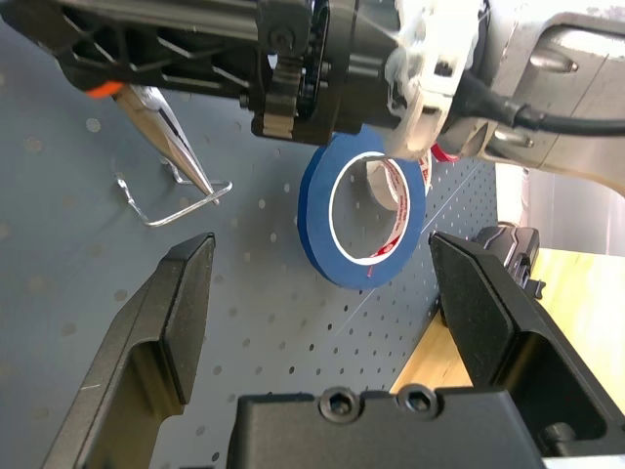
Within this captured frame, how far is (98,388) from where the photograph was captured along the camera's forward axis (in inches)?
2.62

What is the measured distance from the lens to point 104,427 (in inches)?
2.44

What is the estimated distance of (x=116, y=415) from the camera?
0.066 metres

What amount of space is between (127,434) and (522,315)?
0.274 feet

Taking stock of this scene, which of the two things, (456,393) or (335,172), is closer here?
(456,393)

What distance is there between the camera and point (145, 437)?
0.080 metres

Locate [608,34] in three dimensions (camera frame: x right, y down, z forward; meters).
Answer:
(0.087, -0.060, 0.112)

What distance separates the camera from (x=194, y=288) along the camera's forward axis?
10.2 centimetres

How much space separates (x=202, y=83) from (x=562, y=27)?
0.110 metres

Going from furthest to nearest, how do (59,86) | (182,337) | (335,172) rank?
(335,172), (59,86), (182,337)

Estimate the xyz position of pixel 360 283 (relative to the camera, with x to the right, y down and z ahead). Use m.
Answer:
(0.039, 0.037, 0.306)

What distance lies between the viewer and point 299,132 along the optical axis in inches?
5.26

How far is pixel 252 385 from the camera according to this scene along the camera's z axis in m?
0.264

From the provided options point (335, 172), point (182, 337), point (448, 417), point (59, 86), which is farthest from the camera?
point (335, 172)

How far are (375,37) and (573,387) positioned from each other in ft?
0.329

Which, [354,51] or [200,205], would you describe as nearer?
[354,51]

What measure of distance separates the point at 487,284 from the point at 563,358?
2.4cm

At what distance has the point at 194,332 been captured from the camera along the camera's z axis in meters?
0.100

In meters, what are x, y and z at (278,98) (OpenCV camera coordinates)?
(-0.010, -0.044, 0.120)

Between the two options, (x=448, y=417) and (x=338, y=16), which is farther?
(x=338, y=16)

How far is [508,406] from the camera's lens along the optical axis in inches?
2.38

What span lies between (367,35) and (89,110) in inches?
5.36
